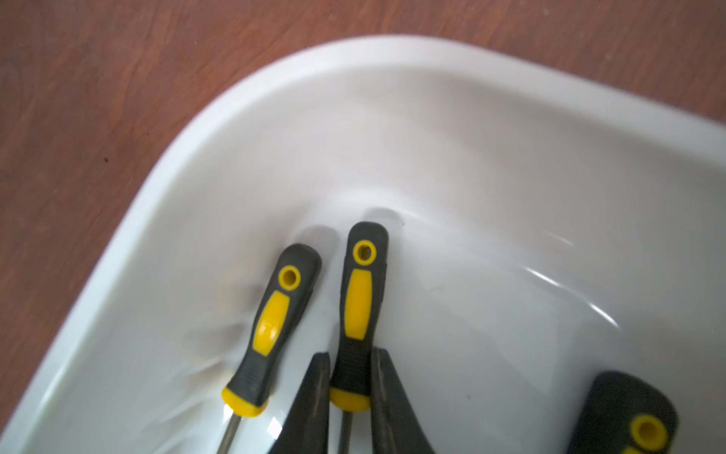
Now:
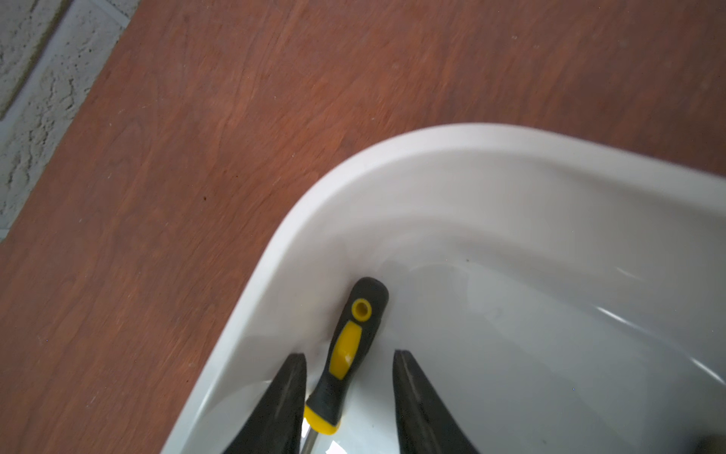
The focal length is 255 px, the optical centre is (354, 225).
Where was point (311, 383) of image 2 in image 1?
[233, 363]
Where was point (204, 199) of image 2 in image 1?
[106, 161]
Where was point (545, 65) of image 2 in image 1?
[481, 27]
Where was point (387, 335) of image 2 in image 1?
[319, 304]
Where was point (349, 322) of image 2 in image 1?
[276, 293]
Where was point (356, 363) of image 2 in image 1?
[283, 336]
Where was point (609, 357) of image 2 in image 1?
[528, 311]
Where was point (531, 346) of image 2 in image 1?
[460, 306]
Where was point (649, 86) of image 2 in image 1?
[570, 55]
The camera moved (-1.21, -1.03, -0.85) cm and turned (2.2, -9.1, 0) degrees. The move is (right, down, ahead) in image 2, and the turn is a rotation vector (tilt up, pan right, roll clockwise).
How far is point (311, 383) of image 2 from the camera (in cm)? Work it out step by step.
Same point in image 1: (233, 363)
Lens distortion: small, but non-square pixels can throw off triangulation
Estimated depth: about 11.1 cm
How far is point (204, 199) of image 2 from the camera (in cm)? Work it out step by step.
Same point in image 1: (106, 161)
Lens distortion: small
Corrected for the turn = (106, 161) rotated by (-2.2, 9.1, 0) degrees = (176, 179)
Disparity in x = 176 - 204 = -28 px
Pixels from centre = 176 - 354 = -178 px
Depth = (focal length * move right - pixels from centre * move ahead) / disparity = (255 * (-1.21) - (-178) * (-0.85)) / (-28) = (-308.55 - 151.3) / (-28) = -459.85 / (-28) = 16.4 cm
